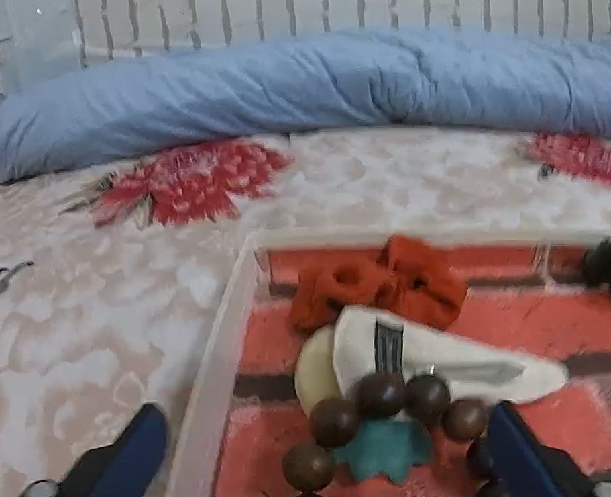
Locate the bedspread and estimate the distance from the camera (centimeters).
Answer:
(10,336), 25.6 centimeters

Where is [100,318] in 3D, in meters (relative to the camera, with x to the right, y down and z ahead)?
(-0.144, 0.046, 0.263)

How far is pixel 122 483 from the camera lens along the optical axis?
7.9 centimetres

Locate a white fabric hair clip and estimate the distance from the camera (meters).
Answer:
(446, 356), 0.174 meters

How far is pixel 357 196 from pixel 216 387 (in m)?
0.260

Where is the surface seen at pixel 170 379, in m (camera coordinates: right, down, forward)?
(-0.075, 0.070, 0.209)

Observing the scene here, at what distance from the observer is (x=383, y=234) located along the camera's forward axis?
265mm

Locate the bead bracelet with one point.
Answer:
(392, 483)

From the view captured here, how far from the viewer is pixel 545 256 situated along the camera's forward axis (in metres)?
0.265

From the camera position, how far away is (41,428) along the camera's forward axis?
0.596 ft

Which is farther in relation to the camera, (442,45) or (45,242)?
(442,45)

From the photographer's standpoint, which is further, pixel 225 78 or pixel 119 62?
pixel 119 62

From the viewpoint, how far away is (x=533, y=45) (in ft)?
2.053

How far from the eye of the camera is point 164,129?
59.6 cm

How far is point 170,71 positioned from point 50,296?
1.536ft

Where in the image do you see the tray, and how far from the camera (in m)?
(204, 403), 0.164 m

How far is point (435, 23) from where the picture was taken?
88.8 centimetres

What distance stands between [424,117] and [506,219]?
0.309m

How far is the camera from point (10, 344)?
24.7 cm

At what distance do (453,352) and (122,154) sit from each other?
1.977 feet

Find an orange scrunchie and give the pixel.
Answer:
[379, 289]

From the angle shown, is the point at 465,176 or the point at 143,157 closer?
the point at 465,176
